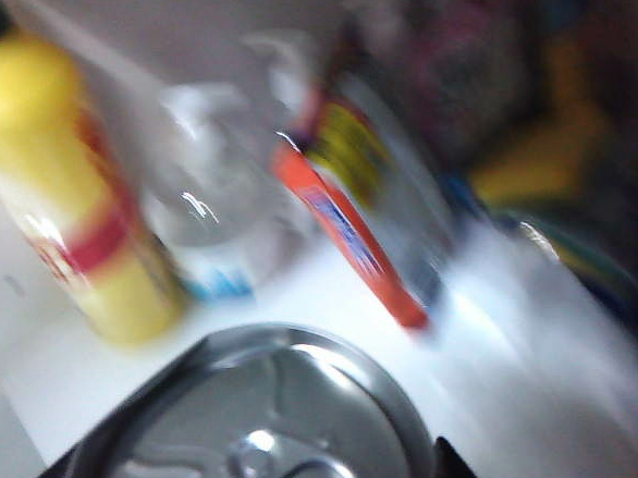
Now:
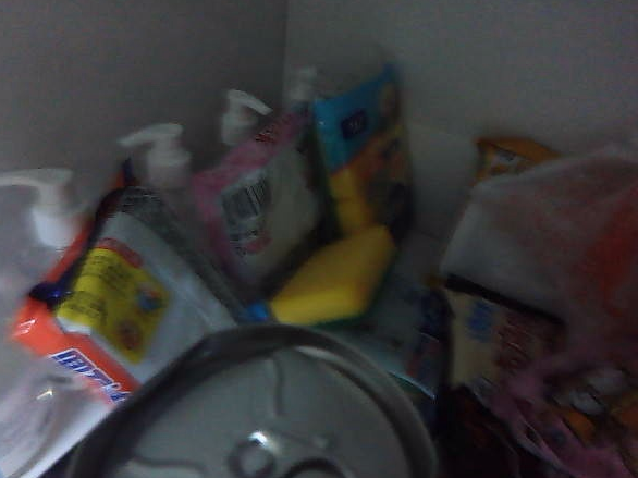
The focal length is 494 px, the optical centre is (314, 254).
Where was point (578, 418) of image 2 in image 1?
out of view
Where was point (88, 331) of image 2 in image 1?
[330, 174]
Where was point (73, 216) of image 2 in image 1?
[307, 75]
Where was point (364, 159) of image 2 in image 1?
[586, 22]
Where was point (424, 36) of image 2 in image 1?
out of view
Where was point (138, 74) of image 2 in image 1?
out of view
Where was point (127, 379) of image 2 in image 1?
[354, 218]
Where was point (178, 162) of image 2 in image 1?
[393, 25]
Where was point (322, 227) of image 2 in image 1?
[525, 98]
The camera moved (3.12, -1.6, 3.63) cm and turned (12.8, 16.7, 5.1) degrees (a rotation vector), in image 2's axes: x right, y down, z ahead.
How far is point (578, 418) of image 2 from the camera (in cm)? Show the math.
Same point in image 1: out of view, so can't triangulate
Depth by eye ≈ 24.4 cm
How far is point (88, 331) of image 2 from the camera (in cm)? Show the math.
Same point in image 1: (330, 174)
Lens distortion: small
With the camera's turn undone = (330, 174) rotated by (-12.8, -16.7, -5.1) degrees = (181, 290)
Parallax in x = 181 − 88 = 93 px
Pixels from centre = 181 − 314 = -133 px
Depth = (focal length × move right − pixels from centre × move ahead) ÷ parallax = (494 × 3.12 − (-133) × 3.63) ÷ 93 = (1541.28 − (-482.79)) ÷ 93 = 2024.07 ÷ 93 = 21.8 cm
